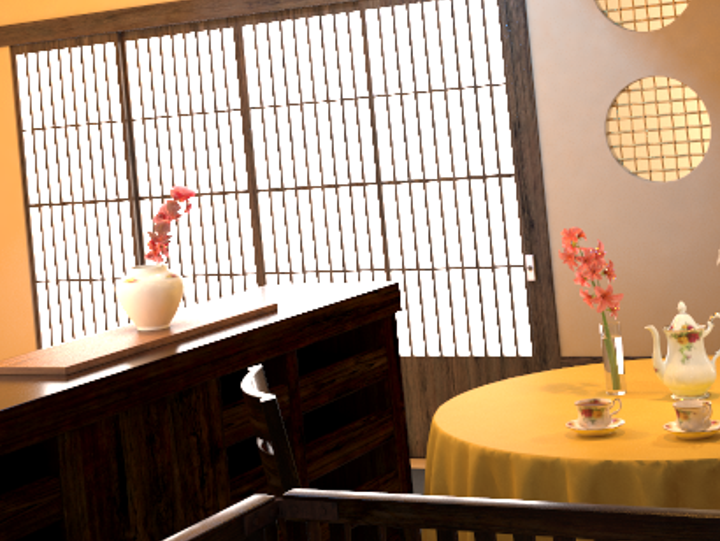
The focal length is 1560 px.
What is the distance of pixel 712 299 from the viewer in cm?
621

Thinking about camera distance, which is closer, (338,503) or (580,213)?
(338,503)

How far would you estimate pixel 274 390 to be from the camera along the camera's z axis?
4368 millimetres

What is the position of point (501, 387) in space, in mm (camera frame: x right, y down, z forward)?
(404, 330, 4608)

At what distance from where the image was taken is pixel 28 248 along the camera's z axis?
7777 millimetres

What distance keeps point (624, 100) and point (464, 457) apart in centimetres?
411

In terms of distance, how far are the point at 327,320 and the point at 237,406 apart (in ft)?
1.68

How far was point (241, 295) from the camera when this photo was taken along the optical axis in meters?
5.01

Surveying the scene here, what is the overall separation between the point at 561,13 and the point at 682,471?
3.11 m

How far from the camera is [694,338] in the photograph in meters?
4.19

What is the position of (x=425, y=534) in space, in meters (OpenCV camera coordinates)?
(0.17, 0.69, 4.26)

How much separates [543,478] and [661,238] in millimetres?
2715

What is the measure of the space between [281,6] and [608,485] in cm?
376

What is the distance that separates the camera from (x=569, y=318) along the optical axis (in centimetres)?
649

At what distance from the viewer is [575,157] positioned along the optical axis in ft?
20.9

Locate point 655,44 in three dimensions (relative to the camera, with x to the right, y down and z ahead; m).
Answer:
(1.16, -0.89, 6.16)

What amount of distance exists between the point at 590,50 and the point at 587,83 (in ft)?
0.44

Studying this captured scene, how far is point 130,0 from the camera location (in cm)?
728

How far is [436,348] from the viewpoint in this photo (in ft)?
28.7
